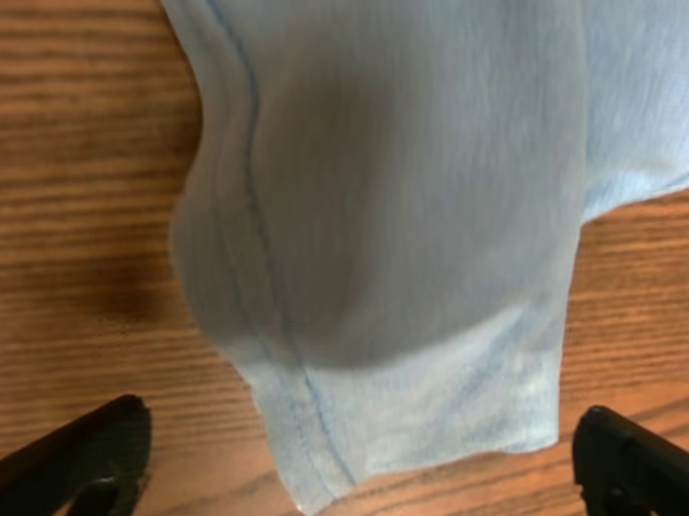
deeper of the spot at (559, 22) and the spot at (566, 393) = spot at (566, 393)
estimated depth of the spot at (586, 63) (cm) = 9.2
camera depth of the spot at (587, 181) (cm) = 10.2
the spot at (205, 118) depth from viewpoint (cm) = 10.0
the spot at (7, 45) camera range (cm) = 9.3
